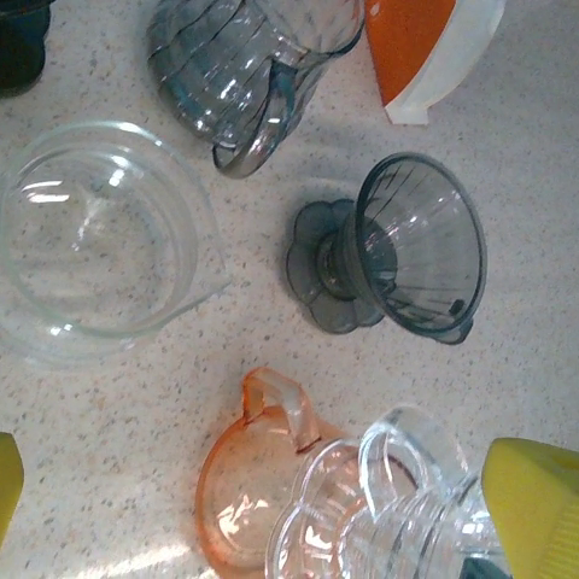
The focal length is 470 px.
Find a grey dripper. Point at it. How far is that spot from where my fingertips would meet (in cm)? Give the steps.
Where the fingertips would meet: pixel (249, 461), depth ≈ 9.3 cm
Grey dripper: pixel (419, 241), depth ≈ 30.8 cm
Ahead = object depth − fingertip depth = 30.8 − 9.3 = 21.5 cm
Right of the fingertips ≈ 11.4 cm
Down from the fingertips ≈ -6.5 cm
Total distance = √(ahead² + right² + down²) = √(21.5² + 11.4² + (-6.5)²) = 25.2 cm
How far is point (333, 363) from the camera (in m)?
0.323
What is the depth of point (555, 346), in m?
0.463
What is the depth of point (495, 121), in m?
0.463
